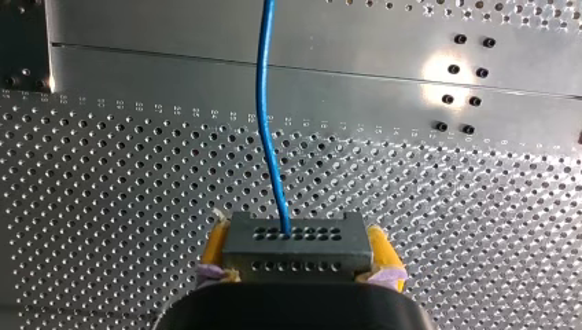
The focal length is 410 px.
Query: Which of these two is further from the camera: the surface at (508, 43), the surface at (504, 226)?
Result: The surface at (504, 226).
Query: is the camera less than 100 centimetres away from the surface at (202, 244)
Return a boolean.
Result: True
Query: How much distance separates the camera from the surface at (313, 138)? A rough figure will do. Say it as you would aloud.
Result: Forty-six centimetres.
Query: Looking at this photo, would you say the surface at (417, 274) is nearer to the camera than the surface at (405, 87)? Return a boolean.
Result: False
